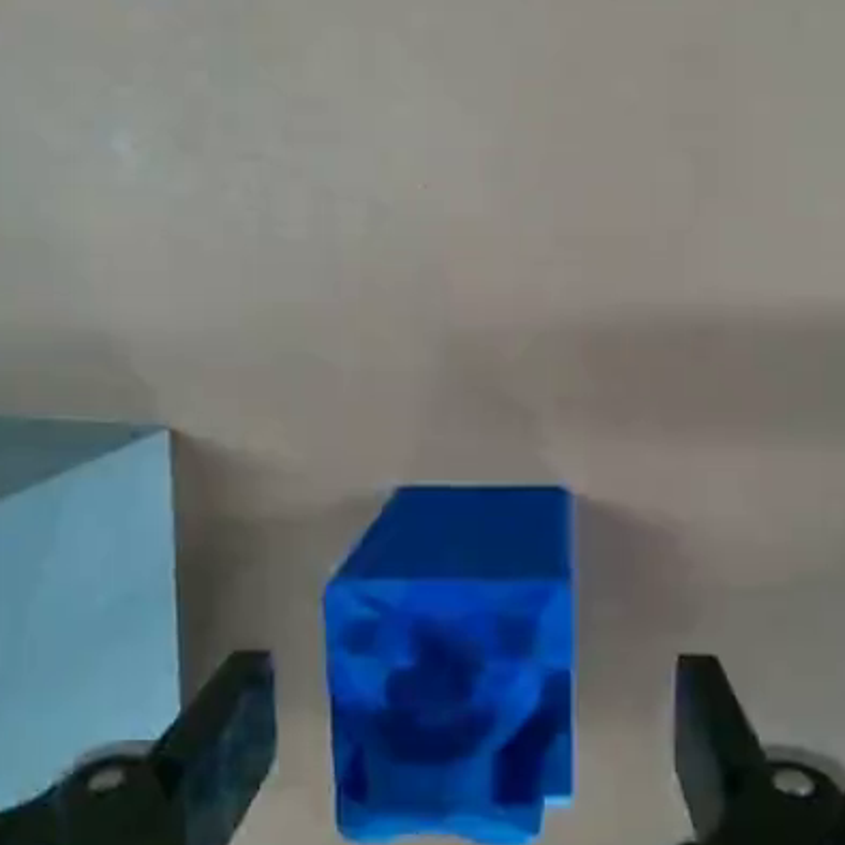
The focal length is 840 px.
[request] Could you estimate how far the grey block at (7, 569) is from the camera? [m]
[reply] about 0.154 m
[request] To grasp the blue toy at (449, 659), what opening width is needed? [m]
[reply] about 0.043 m
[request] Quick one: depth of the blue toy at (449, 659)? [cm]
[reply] about 14.4 cm
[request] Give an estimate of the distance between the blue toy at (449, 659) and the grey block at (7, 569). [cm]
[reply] about 8.5 cm
